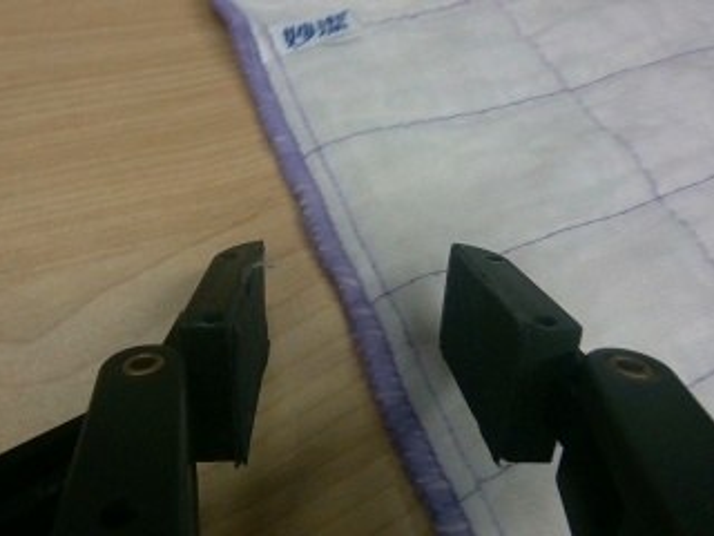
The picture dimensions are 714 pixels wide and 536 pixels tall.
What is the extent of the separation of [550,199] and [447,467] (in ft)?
0.261

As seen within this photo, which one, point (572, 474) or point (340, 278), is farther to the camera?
point (340, 278)

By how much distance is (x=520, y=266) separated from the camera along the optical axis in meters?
0.128

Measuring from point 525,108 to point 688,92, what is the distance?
0.199 ft

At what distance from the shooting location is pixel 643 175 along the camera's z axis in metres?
0.150

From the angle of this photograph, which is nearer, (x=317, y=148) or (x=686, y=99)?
(x=317, y=148)

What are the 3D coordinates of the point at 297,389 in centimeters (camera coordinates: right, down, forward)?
(-1.3, 2.6, 10.4)

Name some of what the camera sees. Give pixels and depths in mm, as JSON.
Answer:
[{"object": "purple hem", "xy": [346, 278], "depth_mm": 119}, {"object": "small white label", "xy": [313, 30], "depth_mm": 159}]

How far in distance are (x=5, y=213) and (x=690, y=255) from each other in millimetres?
178

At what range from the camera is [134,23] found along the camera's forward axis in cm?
14.8

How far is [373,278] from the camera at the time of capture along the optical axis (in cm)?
12.0

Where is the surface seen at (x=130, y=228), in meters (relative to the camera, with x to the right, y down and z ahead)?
(-0.056, -0.010, 0.115)

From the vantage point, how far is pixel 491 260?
0.094 metres

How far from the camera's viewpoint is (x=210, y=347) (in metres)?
0.069

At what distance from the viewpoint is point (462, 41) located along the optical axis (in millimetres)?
168

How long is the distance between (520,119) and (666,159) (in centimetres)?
4.5

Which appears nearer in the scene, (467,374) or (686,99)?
(467,374)

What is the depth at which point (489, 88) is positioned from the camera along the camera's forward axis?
0.159 m
